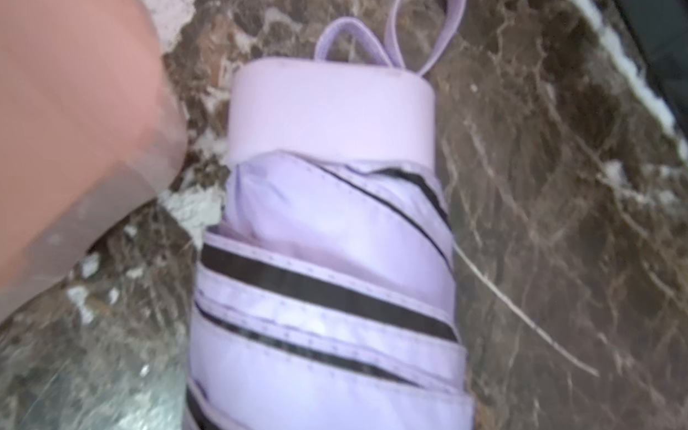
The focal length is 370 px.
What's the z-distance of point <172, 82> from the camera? I'd estimate 11.7 centimeters.
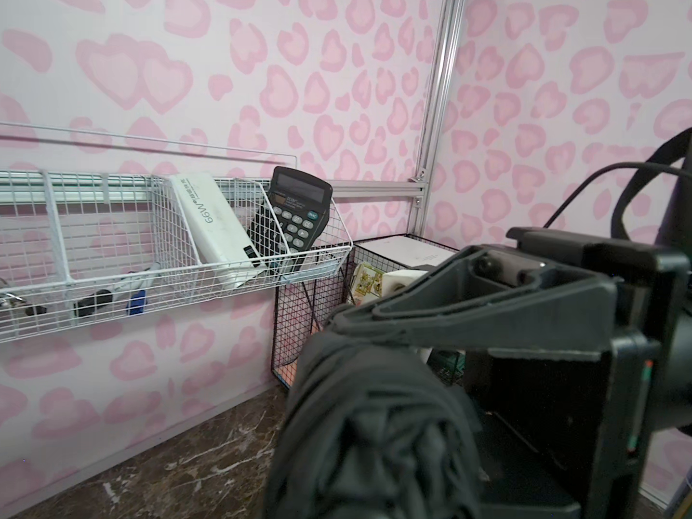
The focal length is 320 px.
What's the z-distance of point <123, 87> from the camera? I'd estimate 39.5 centimeters.
